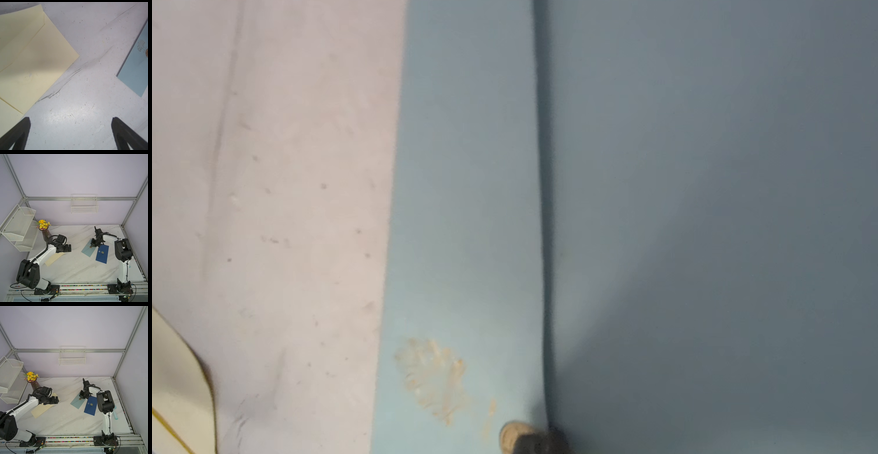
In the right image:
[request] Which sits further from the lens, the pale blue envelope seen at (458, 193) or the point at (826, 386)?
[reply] pale blue envelope seen at (458, 193)
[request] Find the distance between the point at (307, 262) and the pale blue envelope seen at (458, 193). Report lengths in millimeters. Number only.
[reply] 72
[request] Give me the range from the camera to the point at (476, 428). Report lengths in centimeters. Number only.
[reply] 11.9
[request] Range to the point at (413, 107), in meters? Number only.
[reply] 0.084
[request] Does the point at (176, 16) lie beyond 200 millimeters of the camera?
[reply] Nope.
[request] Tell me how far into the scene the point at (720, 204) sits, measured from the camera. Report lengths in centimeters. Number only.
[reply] 6.0
